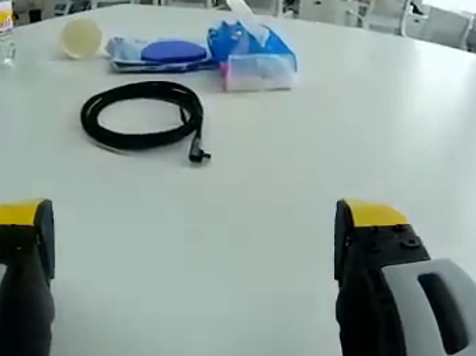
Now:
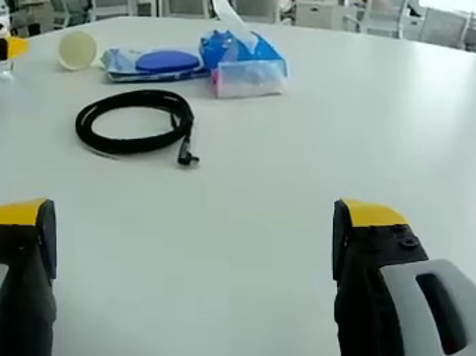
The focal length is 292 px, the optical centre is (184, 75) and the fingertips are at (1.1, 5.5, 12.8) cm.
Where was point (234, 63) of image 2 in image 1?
[244, 56]
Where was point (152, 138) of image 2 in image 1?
[160, 132]
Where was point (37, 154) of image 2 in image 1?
[40, 147]
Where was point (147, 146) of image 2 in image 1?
[156, 141]
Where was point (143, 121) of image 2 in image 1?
[151, 115]
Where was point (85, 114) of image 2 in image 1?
[91, 106]
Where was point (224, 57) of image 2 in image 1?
[235, 49]
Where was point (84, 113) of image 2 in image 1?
[89, 104]
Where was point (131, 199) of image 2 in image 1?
[140, 198]
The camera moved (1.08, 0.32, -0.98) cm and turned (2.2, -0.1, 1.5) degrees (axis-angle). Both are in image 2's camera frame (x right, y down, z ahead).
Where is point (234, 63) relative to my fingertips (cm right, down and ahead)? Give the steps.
Same point in image 1: (244, 56)
Lens distortion: small
With the camera's turn undone = (244, 56) rotated by (-2.2, 0.1, -1.5) degrees = (244, 66)
Parallax in x = 244 - 234 = 10 px
Pixels from centre = 244 - 184 = 60 px
Depth = (focal length × move right - pixels from centre × move ahead) / parallax = (292 × 1.08 - 60 × (-0.98)) / 10 = (315.36 - (-58.8)) / 10 = 374.16 / 10 = 37.4 cm
Right of the camera = (x - centre x) × depth / focal length = (234 - 184) × 37.4 / 292 = 6.4 cm
Down from the camera = (y - centre y) × depth / focal length = (63 - 75) × 37.4 / 292 = -1.5 cm
Offset = (right, down, depth) - fingertips = (6.4, -1.5, 37.4) - (1.1, 5.5, 12.8) = (5.3, -7.0, 24.6) cm
Is that point where the fingertips would close? no
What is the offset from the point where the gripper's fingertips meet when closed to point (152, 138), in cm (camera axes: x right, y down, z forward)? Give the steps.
Same point in image 1: (160, 132)
Lens distortion: too large to triangulate
Depth ≈ 26.0 cm
Right of the camera ≈ -3.0 cm
Down from the camera ≈ 5.7 cm
Offset = (right, down, depth) - fingertips = (-3.0, 5.7, 26.0) - (1.1, 5.5, 12.8) = (-4.1, 0.2, 13.2) cm
Is that point where the fingertips would close? no
